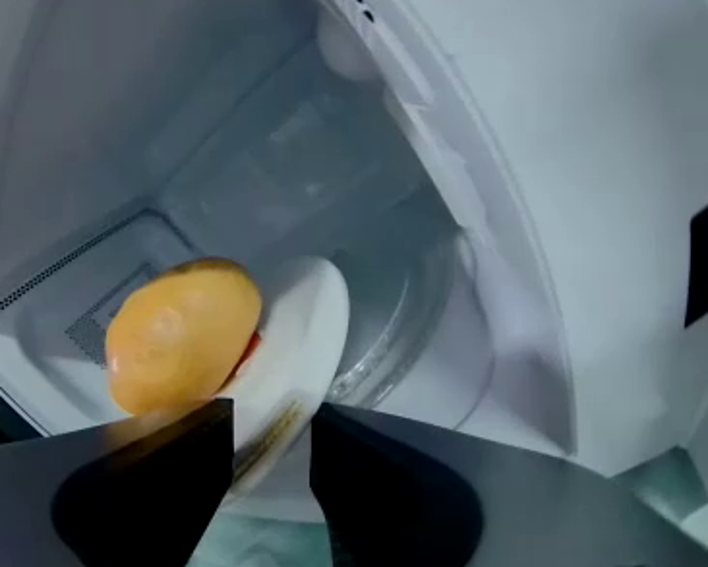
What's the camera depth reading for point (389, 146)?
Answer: 26.7 cm.
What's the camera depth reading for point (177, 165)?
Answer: 26.1 cm.
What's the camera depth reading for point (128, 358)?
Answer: 10.6 cm.
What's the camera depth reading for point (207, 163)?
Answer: 27.9 cm.
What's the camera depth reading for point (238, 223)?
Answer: 32.6 cm.
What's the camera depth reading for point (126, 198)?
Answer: 22.6 cm.
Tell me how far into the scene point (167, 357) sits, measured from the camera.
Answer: 10.8 cm.
